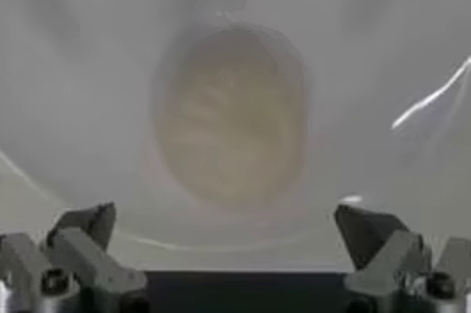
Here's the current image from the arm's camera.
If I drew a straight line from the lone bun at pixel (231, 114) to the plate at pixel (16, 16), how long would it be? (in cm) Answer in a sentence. The direct distance between the lone bun at pixel (231, 114) and the plate at pixel (16, 16) works out to 12.8 centimeters.
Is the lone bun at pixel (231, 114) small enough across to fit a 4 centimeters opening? No.
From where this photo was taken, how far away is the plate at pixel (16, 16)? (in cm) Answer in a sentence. The distance between the lens and the plate at pixel (16, 16) is 30.2 centimeters.
